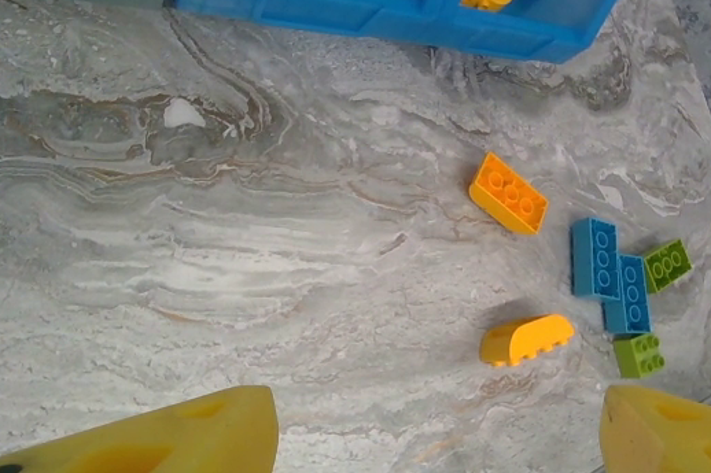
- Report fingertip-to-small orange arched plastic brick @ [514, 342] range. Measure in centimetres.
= 26.7
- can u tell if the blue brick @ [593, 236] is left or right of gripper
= right
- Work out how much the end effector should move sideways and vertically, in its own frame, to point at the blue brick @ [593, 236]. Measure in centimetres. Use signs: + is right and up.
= (12.6, -13.2)
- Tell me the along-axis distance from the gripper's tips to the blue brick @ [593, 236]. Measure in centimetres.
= 31.6
